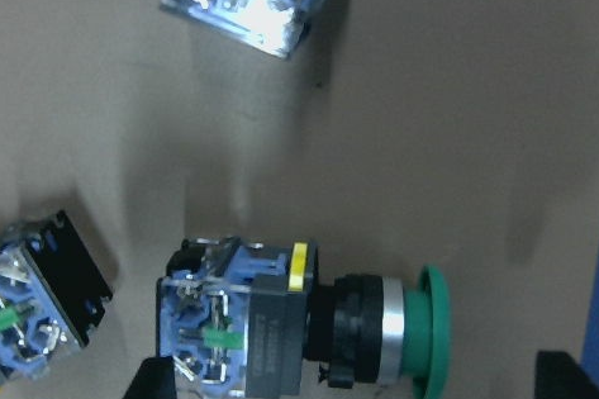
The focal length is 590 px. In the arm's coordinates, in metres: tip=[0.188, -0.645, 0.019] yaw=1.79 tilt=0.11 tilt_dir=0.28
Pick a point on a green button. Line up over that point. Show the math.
Green button: at (302, 326)
Spot straight below the gripper: (350, 367)
Gap right in the image ≈ -0.013 m
Gap up in the image ≈ 0.013 m
Image right, in the arm's axes = (cos(yaw), sin(yaw)) = (cos(1.79), sin(1.79)) = (-0.217, 0.976)
Image up, in the arm's axes = (-sin(yaw), cos(yaw)) = (-0.976, -0.217)
Move = gap right × image right + gap up × image up = -0.013 × (-0.217, 0.976) + 0.013 × (-0.976, -0.217) = (-0.010, -0.016) m
Target = tip + move = (0.188, -0.645) + (-0.010, -0.016) = (0.178, -0.661) m
Distance to move = √((-0.010)² + (-0.016)²) = 0.019 m
Already lined up (within 0.02 m)? 0.019 < 0.02, so yes
